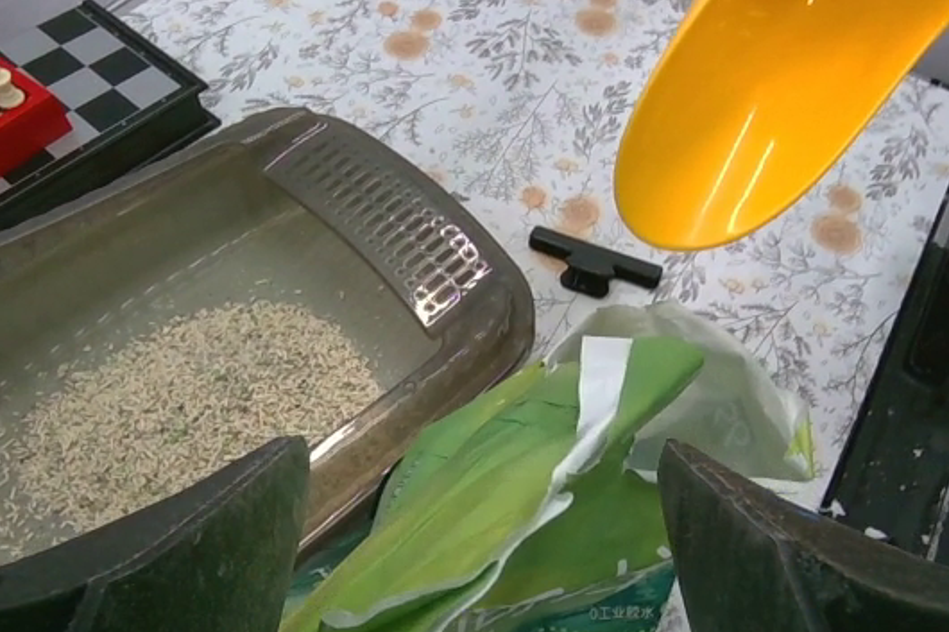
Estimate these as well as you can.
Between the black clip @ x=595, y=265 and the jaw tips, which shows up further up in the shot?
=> The black clip @ x=595, y=265.
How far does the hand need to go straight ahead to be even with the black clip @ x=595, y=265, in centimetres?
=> 29.8 centimetres.
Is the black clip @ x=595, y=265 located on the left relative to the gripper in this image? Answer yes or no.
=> No.
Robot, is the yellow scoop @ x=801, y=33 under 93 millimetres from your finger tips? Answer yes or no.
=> No.
